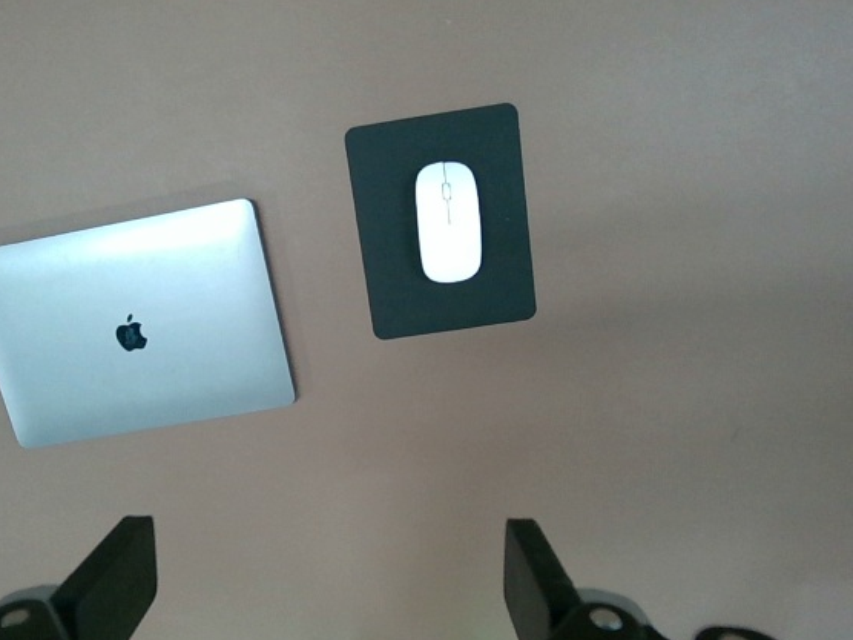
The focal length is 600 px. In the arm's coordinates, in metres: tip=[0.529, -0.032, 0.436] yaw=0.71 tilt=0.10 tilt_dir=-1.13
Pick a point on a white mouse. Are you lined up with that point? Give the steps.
White mouse: pixel (448, 217)
Where the gripper would land: (367, 307)
Gap right in the image ≈ 0.077 m
Gap up in the image ≈ 0.088 m
Image right, in the arm's axes = (cos(yaw), sin(yaw)) = (cos(0.71), sin(0.71)) = (0.758, 0.652)
Image up, in the arm's axes = (-sin(yaw), cos(yaw)) = (-0.652, 0.758)
Move = gap right × image right + gap up × image up = 0.077 × (0.758, 0.652) + 0.088 × (-0.652, 0.758) = (0.001, 0.117) m
Goal = tip + move = (0.529, -0.032) + (0.001, 0.117) = (0.530, 0.085) m
Length of the move = √(0.001² + 0.117²) = 0.117 m
Lined up (within 0.02 m)? 0.117 ≥ 0.02, so no
